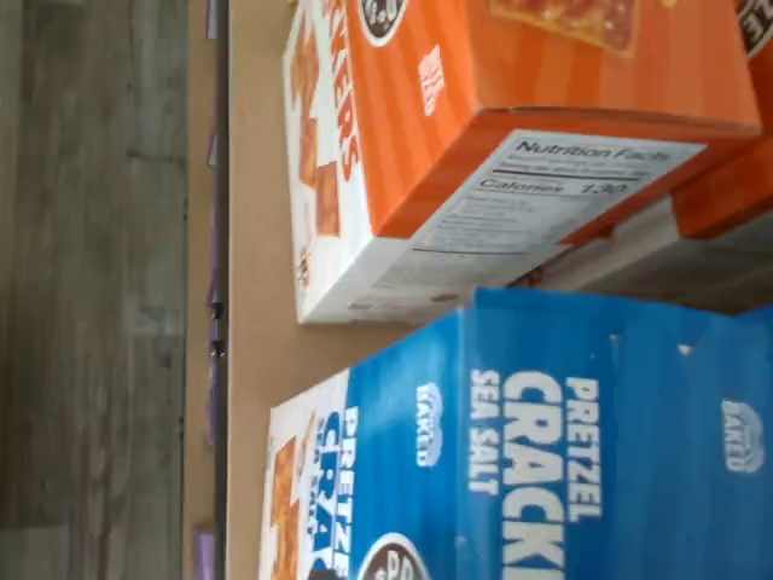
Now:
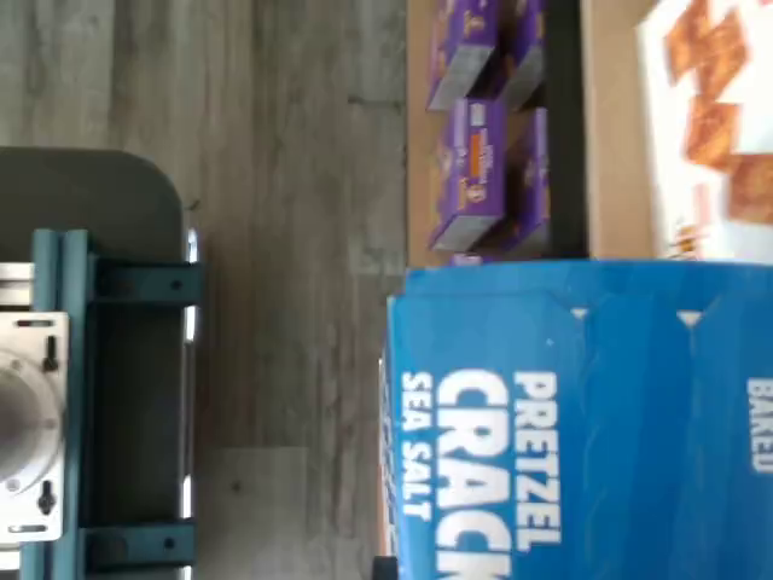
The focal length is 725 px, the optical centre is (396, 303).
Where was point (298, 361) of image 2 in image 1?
[61, 430]
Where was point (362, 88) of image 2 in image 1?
[143, 143]
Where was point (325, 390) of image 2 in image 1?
[92, 461]
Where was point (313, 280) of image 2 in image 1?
[81, 342]
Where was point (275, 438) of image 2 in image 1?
[32, 517]
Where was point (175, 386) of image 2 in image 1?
out of view
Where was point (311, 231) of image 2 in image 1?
[80, 289]
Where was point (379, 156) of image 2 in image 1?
[160, 212]
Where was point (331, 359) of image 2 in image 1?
[100, 426]
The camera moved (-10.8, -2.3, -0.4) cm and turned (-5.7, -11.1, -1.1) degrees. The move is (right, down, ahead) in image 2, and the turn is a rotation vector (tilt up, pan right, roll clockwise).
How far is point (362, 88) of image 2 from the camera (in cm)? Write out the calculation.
Match in image 1: (143, 143)
Lens distortion: small
With the camera's turn undone = (143, 143) rotated by (5.7, 11.1, 1.1) degrees = (292, 71)
Disparity in x = 292 − 362 = -70 px
Pixels from centre = 292 − 396 = -104 px
Depth = (focal length × move right − pixels from centre × move ahead) ÷ disparity = (725 × (-10.8) − (-104) × (-0.4)) ÷ (-70) = (-7830 − 41.6) ÷ (-70) = -7871.6 ÷ (-70) = 112.5 cm
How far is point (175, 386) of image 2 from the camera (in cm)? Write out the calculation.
Match in image 1: out of view, so can't triangulate
Depth ≈ 70.8 cm
